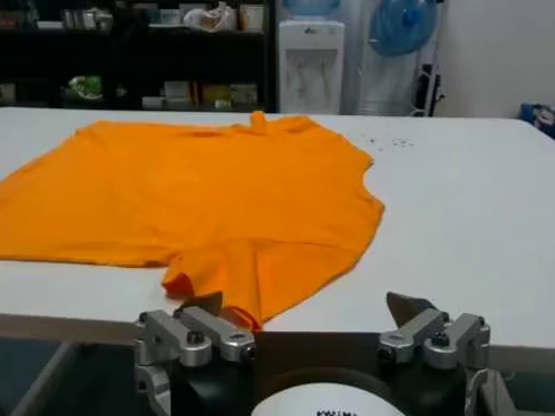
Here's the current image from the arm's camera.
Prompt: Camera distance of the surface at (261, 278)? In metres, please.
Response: 0.358

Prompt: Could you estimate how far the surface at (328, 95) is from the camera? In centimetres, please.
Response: 180.9

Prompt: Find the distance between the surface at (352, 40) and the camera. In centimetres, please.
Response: 194.4

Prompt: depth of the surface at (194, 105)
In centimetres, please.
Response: 206.2

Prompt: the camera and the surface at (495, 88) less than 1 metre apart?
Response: No.

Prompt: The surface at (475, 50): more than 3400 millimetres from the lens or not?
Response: No.

